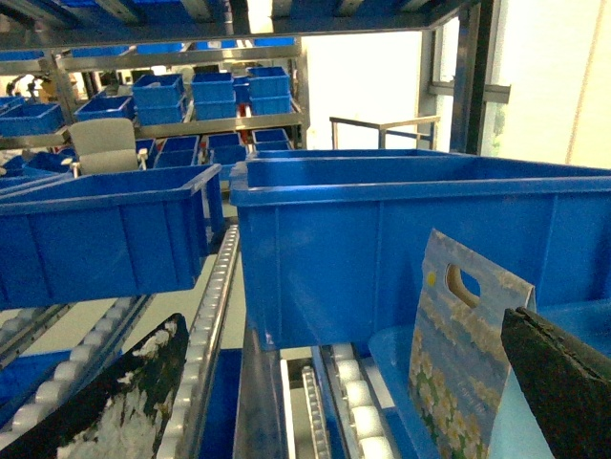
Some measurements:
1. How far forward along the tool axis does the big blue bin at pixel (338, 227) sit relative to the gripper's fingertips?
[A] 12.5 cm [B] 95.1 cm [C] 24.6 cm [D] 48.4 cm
C
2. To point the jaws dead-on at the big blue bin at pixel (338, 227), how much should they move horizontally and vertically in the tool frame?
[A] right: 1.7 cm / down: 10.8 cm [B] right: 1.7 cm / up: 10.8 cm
A
